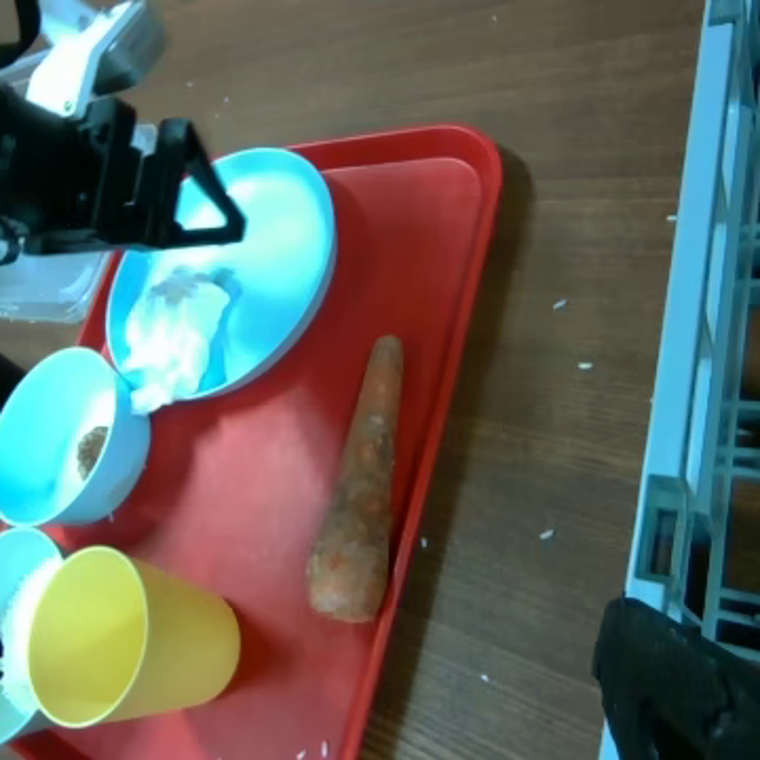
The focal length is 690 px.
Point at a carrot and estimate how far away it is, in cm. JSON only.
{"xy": [349, 558], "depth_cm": 30.1}
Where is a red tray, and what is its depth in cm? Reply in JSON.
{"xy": [222, 509], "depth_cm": 39.2}
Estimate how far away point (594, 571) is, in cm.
27.9
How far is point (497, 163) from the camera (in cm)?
36.6
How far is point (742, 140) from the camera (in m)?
0.252
